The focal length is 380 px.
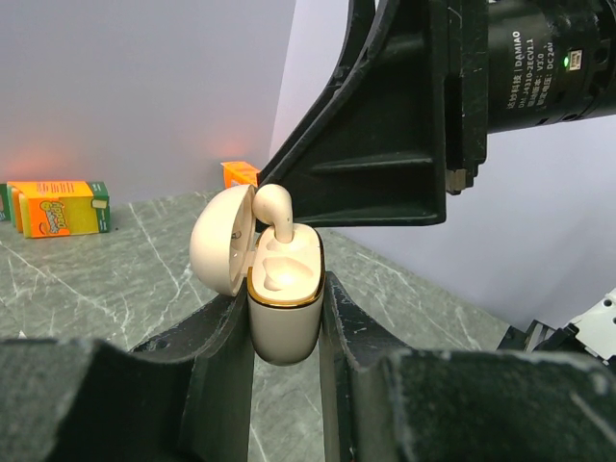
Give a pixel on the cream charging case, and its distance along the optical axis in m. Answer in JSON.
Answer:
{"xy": [284, 308], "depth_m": 0.100}

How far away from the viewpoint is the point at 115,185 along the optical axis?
2.465 feet

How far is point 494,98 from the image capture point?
15.4cm

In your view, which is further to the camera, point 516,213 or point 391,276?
point 391,276

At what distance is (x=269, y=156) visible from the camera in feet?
3.343

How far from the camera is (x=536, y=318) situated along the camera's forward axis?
2.239 ft

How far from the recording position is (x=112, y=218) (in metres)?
0.712

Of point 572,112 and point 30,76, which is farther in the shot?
point 30,76

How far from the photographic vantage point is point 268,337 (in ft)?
0.351

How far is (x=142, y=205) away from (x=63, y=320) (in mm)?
361

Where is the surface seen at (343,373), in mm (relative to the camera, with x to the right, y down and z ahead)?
(6, 22, 59)

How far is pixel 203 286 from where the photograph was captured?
1.926ft

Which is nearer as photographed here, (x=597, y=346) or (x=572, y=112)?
(x=572, y=112)

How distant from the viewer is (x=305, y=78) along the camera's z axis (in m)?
0.879

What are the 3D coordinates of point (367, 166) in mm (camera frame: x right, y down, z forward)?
(23, -26, 144)

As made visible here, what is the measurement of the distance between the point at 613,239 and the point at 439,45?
0.636m

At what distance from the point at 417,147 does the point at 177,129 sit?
742 mm

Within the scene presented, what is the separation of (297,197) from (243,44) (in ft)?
2.510
